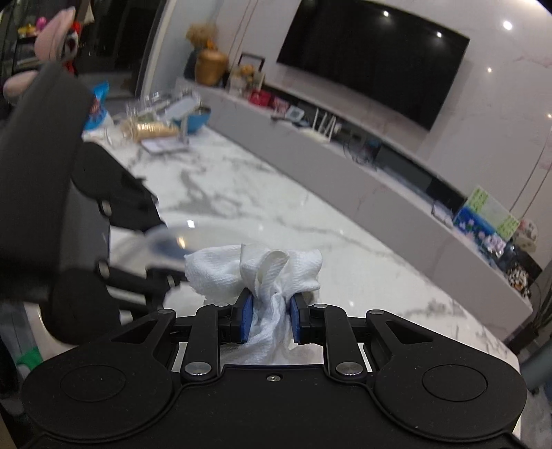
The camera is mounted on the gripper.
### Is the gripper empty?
No, it holds a white cloth

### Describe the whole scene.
A black gripper holds a bunched white cloth over a pale marble-patterned table in a bright room. Assorted items sit at the far left of the table. Behind it, a long white console runs along the wall beneath a large dark screen.

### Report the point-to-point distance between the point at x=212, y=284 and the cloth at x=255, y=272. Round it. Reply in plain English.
The point at x=212, y=284 and the cloth at x=255, y=272 are 3 cm apart.

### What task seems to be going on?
Picking up a white cloth

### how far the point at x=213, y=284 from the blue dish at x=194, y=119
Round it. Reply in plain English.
From the point at x=213, y=284 to the blue dish at x=194, y=119 it is 58 cm.

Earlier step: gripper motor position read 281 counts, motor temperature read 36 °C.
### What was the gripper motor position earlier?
281 counts

